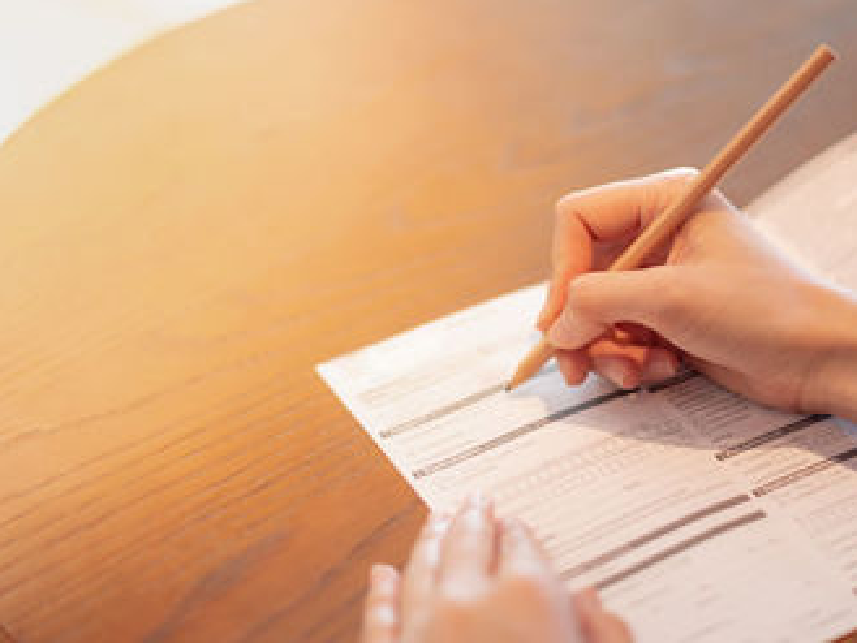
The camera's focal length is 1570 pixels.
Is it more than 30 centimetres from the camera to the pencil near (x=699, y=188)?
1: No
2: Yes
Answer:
2
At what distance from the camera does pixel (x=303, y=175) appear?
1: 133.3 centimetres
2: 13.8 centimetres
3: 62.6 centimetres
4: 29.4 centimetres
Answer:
3
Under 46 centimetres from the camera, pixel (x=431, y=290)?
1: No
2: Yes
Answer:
1
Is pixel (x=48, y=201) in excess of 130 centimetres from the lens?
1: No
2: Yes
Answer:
1
